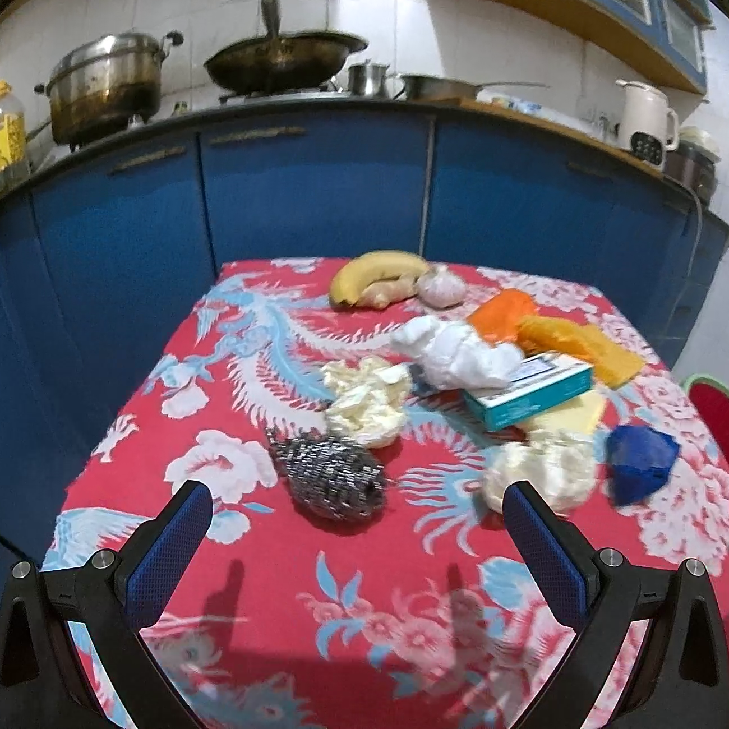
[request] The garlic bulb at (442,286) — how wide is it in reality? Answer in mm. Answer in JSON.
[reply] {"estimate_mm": 50}
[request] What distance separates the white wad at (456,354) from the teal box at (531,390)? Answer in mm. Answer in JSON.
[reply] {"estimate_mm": 55}
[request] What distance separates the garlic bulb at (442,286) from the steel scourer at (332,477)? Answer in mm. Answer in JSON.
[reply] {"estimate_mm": 254}
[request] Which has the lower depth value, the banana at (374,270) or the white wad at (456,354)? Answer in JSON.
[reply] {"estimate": "white wad"}
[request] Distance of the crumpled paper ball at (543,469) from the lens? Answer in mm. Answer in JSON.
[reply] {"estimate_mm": 152}
